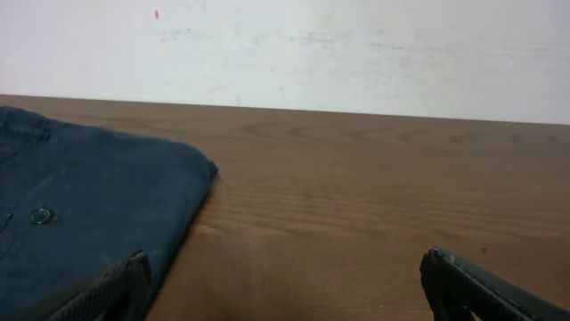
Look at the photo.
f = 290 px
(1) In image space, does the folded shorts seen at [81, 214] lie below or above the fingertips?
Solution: above
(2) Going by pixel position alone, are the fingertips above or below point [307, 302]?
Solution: above
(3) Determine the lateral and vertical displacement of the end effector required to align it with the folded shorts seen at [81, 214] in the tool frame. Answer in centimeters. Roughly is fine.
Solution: 18 cm left, 8 cm down
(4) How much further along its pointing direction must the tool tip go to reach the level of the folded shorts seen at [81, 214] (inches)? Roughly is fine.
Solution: 5 in
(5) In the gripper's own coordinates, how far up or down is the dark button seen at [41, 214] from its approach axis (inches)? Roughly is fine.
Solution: 3 in down
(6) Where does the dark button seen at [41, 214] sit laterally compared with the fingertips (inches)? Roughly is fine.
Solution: 8 in left
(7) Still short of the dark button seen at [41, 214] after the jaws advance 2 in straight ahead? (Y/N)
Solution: Y
